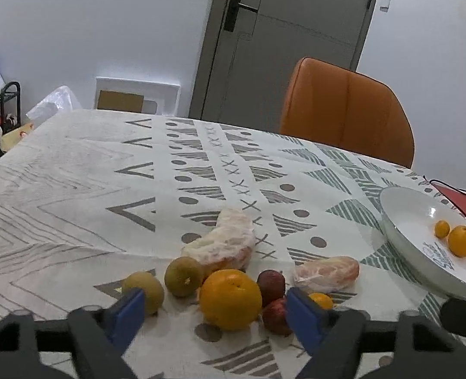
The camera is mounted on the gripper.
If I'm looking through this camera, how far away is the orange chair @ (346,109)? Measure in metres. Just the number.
0.867
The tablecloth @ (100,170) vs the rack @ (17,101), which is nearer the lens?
tablecloth
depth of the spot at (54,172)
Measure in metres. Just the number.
0.299
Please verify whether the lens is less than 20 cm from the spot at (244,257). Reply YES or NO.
NO
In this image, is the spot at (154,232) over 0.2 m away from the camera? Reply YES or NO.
YES
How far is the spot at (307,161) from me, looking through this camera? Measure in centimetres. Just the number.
48.5
